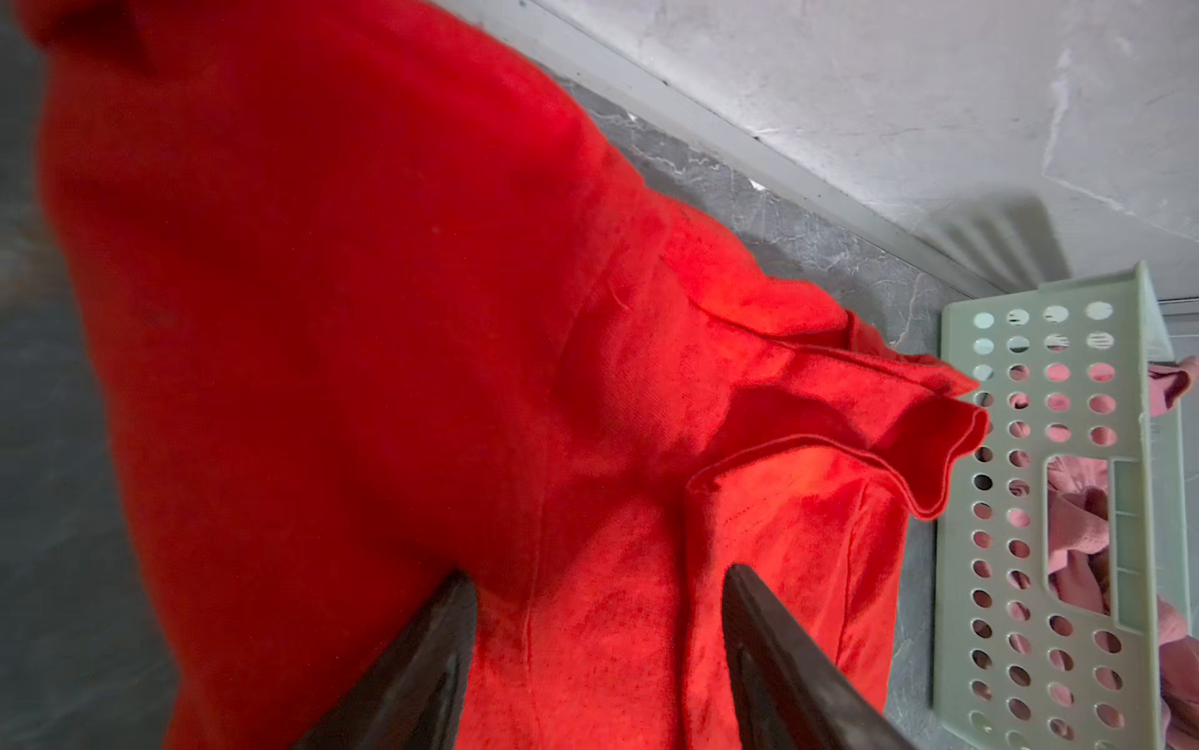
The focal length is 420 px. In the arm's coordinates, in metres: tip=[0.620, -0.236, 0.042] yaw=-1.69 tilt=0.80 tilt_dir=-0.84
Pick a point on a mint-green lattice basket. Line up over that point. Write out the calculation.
Mint-green lattice basket: at (1038, 519)
Spot straight below the gripper: (568, 582)
Offset right in the picture ≈ 0.261 m
Offset up in the picture ≈ -0.016 m (measured in the arm's xy plane; from this camera angle, the point appears above the landing spot)
Picture right, in the arm's axes = (cos(yaw), sin(yaw)) = (cos(-1.69), sin(-1.69)) = (-0.119, -0.993)
Picture up, in the arm's axes = (-sin(yaw), cos(yaw)) = (0.993, -0.119)
Move = offset right × picture right + offset up × picture up = 0.261 × (-0.119, -0.993) + (-0.016) × (0.993, -0.119) = (-0.047, -0.257) m
New position = tip + move = (0.620, -0.236) + (-0.047, -0.257) = (0.573, -0.493) m
Distance to move = √((-0.047)² + (-0.257)²) = 0.261 m
Lined up already (within 0.02 m)? 0.261 ≥ 0.02, so no
